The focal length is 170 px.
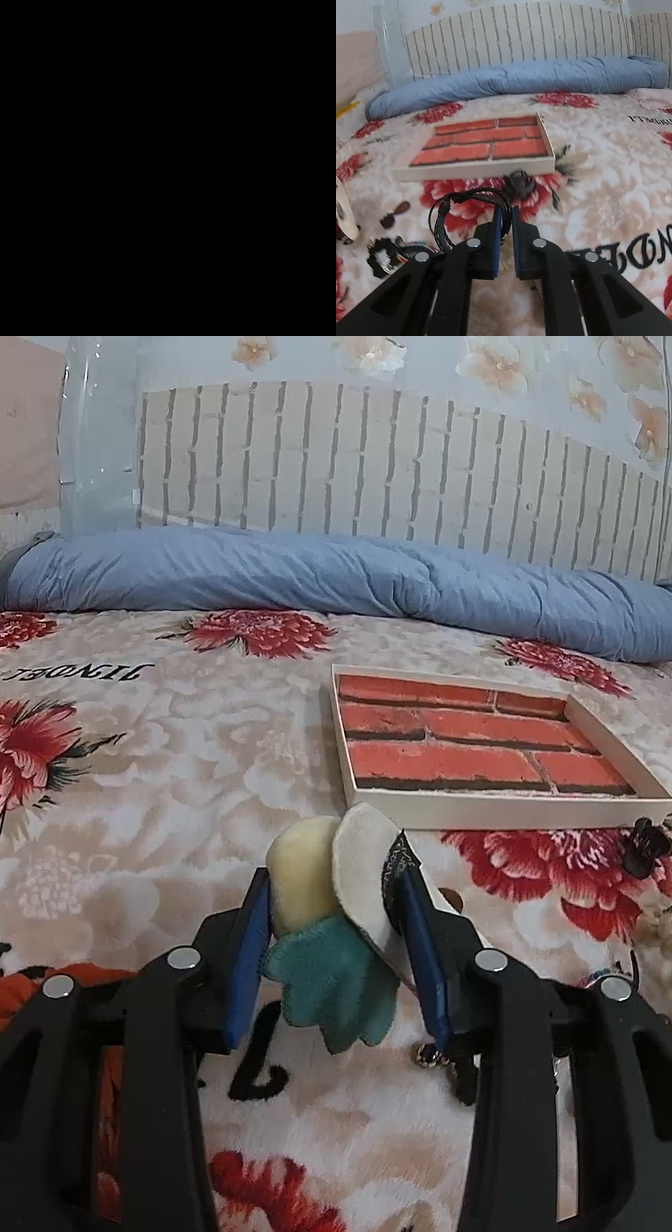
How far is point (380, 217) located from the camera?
24.9 centimetres

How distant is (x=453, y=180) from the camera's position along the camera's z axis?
31.1 centimetres

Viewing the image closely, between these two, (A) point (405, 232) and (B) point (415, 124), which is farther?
(B) point (415, 124)

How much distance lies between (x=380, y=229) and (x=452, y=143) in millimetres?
279

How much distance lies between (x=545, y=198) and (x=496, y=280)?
146mm

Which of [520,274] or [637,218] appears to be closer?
[520,274]

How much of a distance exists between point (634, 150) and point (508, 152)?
0.299 metres

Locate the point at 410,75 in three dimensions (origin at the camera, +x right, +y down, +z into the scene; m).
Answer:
(-0.788, -0.775, 1.103)

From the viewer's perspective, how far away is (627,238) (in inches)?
6.45

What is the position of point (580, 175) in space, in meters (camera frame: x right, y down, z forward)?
(0.137, 0.013, 0.282)

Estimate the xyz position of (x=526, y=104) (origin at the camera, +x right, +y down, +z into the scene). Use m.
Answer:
(0.087, -0.252, 0.631)

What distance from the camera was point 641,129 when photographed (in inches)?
14.91

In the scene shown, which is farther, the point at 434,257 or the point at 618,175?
the point at 618,175

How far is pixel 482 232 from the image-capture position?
0.094m

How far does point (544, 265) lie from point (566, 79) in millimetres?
845

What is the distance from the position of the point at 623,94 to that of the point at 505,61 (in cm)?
83.2

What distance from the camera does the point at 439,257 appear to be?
6.7 cm

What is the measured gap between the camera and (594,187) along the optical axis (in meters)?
0.251

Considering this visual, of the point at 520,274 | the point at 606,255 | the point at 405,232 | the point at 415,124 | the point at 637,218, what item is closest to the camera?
the point at 520,274

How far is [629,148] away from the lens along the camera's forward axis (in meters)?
0.314

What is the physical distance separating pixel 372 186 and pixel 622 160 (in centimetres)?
57.3

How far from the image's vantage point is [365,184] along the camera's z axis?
1.082ft

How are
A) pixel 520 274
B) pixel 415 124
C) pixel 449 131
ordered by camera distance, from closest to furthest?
pixel 520 274 → pixel 449 131 → pixel 415 124
